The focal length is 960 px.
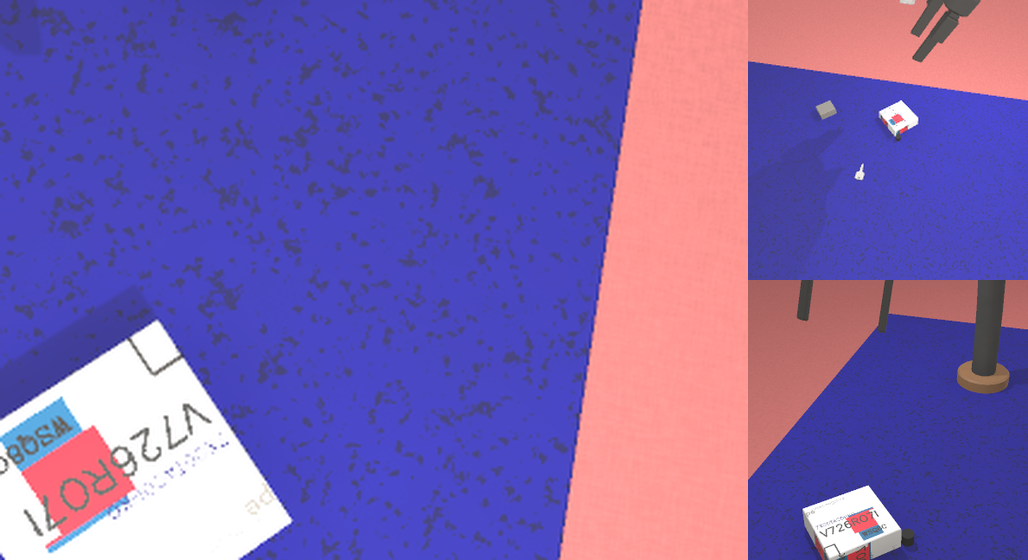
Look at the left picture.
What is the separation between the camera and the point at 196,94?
36.7cm

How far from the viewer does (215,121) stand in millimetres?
367

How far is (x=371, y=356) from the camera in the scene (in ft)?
1.195

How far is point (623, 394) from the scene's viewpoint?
3.546 ft

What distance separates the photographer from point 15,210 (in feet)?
1.106

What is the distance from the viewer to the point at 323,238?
36.9cm
